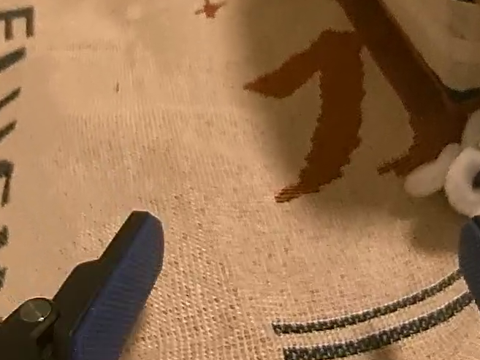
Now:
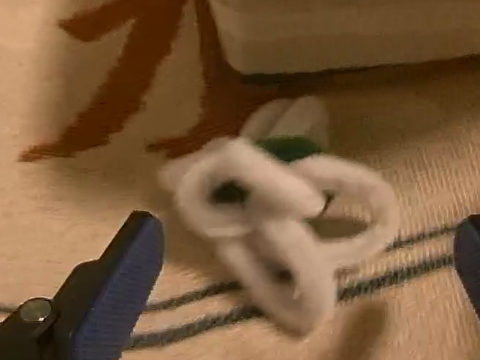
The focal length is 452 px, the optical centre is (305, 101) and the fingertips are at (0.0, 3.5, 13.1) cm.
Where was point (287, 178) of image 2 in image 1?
out of view
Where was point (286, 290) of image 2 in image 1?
out of view
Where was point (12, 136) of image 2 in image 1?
[253, 185]
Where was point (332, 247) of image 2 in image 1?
out of view
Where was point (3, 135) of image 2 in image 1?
[245, 186]
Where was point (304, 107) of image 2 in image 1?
out of view
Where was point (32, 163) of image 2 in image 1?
[287, 203]
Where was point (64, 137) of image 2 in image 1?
[302, 178]
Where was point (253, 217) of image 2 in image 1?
out of view
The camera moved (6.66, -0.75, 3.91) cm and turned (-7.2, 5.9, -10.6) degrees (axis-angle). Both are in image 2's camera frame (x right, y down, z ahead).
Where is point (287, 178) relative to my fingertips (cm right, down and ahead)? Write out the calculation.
Same point in image 1: out of view, so can't triangulate
Depth: about 11.9 cm
Right of the camera = (x - centre x) * depth / focal length = (287 - 305) * 11.9 / 452 = -0.5 cm
Down from the camera = (y - centre y) * depth / focal length = (178 - 101) * 11.9 / 452 = 2.0 cm
From the fingertips = (right, down, depth) - fingertips = (-0.5, 2.0, 11.9) - (0.0, 3.5, 13.1) = (-0.5, -1.5, -1.2) cm
Between the fingers? maybe
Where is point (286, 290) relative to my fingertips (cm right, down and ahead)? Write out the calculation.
Same point in image 1: out of view, so can't triangulate
Depth: about 12.3 cm
Right of the camera: about -0.6 cm
Down from the camera: about 5.5 cm
From the fingertips = (right, down, depth) - fingertips = (-0.6, 5.5, 12.3) - (0.0, 3.5, 13.1) = (-0.6, 2.0, -0.8) cm
Between the fingers? maybe
